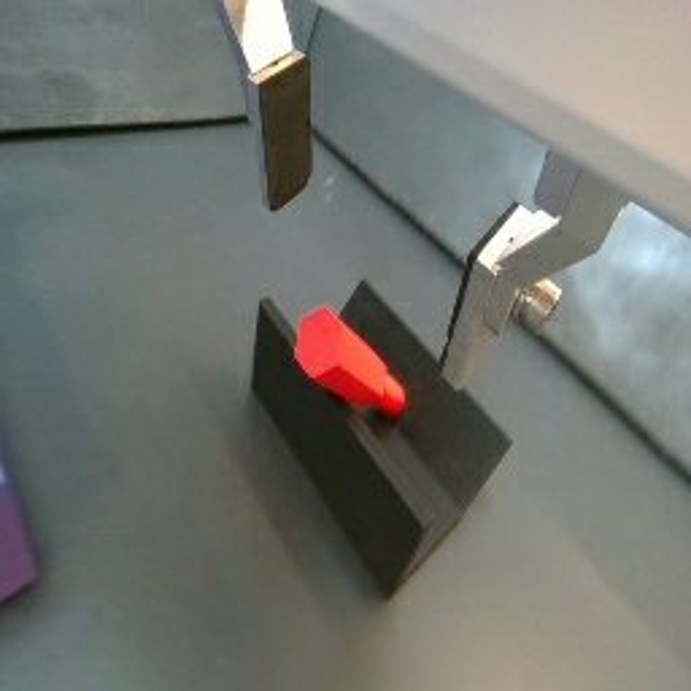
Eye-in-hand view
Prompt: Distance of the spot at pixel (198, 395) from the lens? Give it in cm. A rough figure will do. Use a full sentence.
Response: From the lens, the spot at pixel (198, 395) is about 24 cm away.

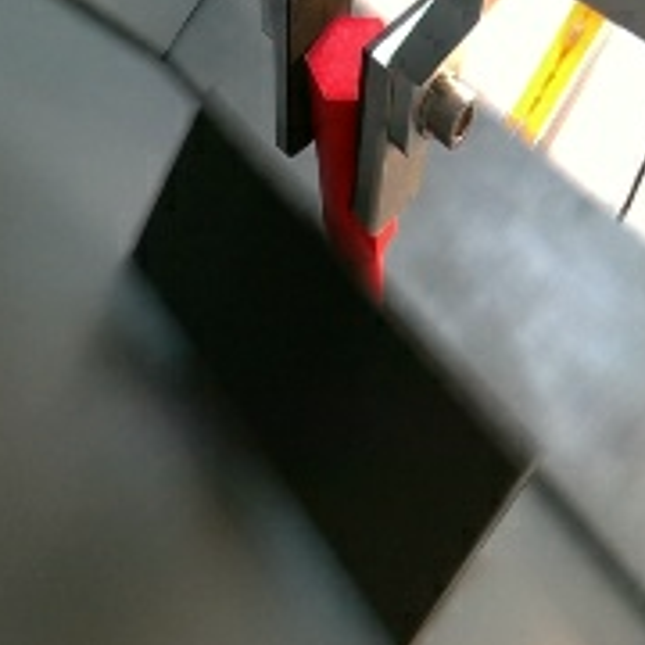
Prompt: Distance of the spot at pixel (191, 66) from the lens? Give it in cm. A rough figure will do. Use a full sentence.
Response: From the lens, the spot at pixel (191, 66) is about 49 cm away.

